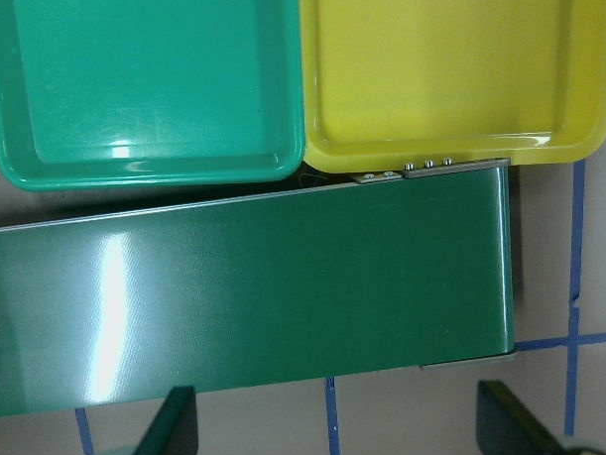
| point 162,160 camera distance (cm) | 39.4 |
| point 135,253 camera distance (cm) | 34.7 |
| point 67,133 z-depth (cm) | 39.0 |
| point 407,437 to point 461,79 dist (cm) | 34.5 |
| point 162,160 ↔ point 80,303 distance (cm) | 13.3 |
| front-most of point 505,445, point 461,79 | point 505,445 |
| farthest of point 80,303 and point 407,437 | point 407,437 |
